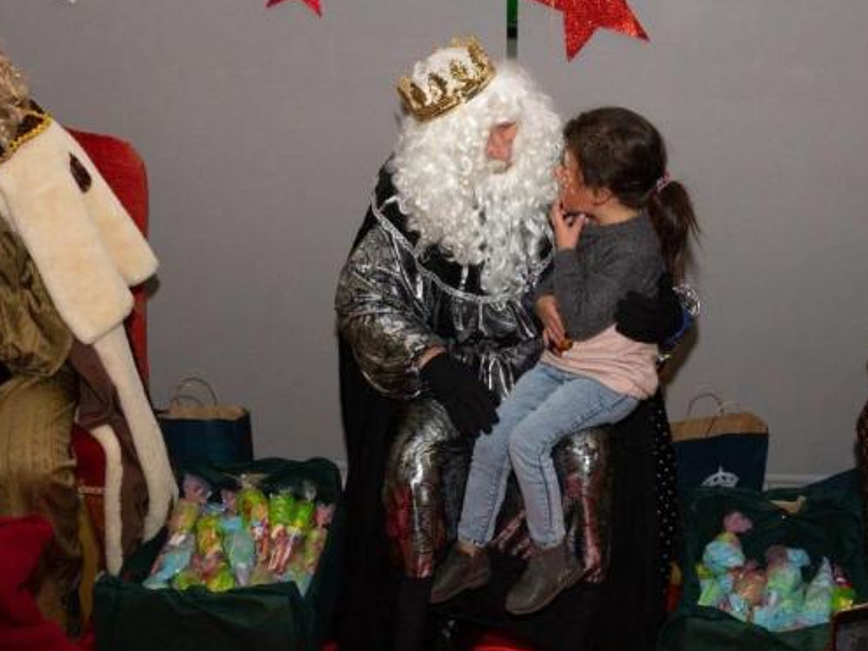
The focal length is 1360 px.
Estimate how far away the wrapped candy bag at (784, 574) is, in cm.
383.6
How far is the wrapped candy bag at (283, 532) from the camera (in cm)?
393.8
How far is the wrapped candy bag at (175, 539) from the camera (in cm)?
394.1
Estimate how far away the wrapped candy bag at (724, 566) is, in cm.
390.5
